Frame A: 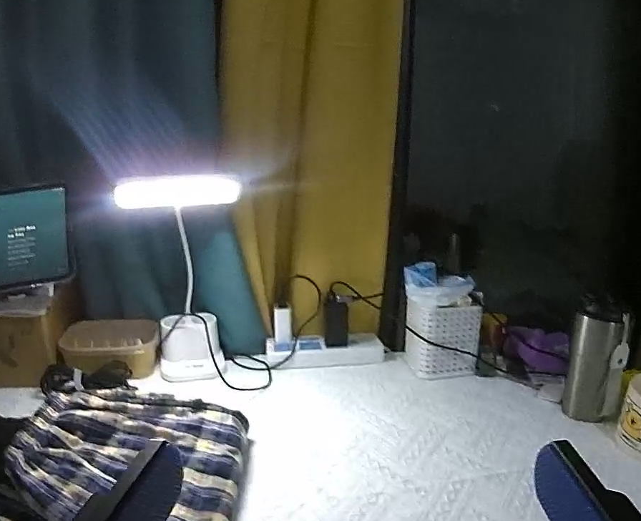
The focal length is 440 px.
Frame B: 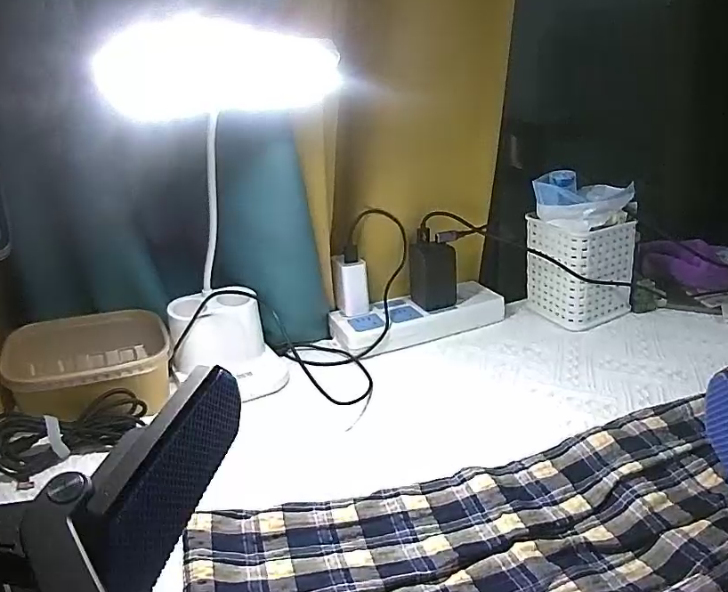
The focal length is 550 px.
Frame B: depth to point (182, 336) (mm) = 487
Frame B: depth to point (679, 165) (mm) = 687
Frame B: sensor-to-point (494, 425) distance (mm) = 436
